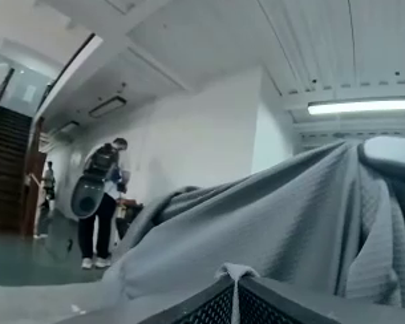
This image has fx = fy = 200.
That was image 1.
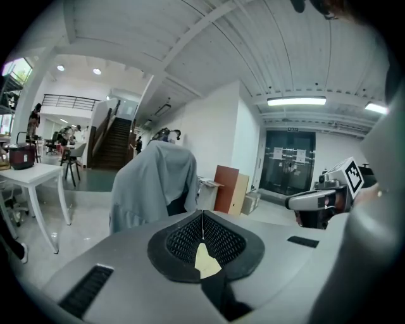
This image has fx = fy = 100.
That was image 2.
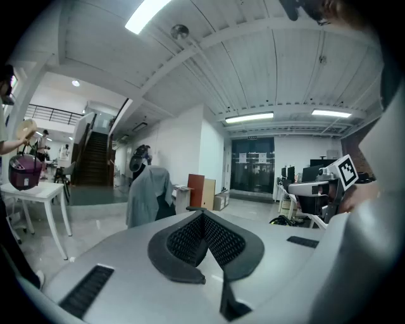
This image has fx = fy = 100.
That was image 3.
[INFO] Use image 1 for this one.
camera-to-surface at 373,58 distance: 1.59 m
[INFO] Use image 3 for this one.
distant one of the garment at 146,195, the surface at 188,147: The surface at 188,147
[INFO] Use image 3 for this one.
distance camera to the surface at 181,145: 2.55 m
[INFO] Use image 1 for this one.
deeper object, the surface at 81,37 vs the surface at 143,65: The surface at 81,37
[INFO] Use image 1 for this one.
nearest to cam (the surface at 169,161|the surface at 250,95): The surface at 250,95
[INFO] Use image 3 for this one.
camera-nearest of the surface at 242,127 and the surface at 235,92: The surface at 235,92
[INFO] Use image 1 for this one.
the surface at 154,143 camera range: 3.08 m
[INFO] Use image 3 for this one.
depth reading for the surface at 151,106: 2.46 m
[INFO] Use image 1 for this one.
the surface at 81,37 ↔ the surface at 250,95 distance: 5.15 m
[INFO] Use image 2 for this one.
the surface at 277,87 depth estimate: 1.43 m
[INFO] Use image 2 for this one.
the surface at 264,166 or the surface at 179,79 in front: The surface at 179,79
